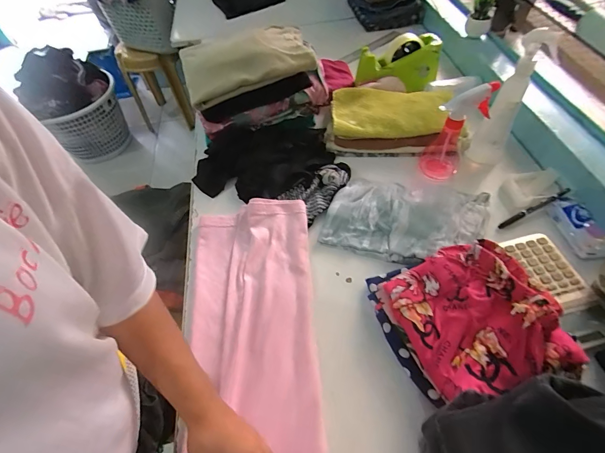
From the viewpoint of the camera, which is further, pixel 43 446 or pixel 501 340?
pixel 501 340

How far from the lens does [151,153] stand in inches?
72.28

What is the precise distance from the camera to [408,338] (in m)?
0.44

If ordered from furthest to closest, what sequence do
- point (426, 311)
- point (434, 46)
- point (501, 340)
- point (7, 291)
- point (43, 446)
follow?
point (434, 46) → point (426, 311) → point (501, 340) → point (43, 446) → point (7, 291)

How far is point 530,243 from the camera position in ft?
1.73

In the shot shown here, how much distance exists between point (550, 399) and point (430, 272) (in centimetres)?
20.4

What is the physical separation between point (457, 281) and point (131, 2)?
1.56 meters

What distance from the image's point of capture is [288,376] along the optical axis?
441 mm

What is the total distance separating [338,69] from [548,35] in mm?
462

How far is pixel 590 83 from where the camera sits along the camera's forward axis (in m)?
0.68

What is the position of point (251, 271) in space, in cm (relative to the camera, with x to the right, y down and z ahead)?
(-8.5, 7.5, 53.2)

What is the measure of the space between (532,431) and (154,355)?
1.144 ft

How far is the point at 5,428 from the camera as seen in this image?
0.18 m

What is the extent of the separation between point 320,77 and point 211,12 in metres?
0.75

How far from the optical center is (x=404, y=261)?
526 millimetres

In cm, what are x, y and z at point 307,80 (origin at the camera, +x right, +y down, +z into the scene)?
(1.0, -30.3, 66.8)

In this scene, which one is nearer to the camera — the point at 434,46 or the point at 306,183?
the point at 306,183

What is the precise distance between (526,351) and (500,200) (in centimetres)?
32.8

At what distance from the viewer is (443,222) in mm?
540

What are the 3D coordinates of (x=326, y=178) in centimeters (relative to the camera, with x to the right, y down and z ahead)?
(4.7, -9.4, 62.9)

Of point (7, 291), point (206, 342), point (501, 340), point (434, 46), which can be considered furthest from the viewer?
point (434, 46)

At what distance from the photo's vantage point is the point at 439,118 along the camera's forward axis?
0.66 m

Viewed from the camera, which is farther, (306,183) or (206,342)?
(306,183)
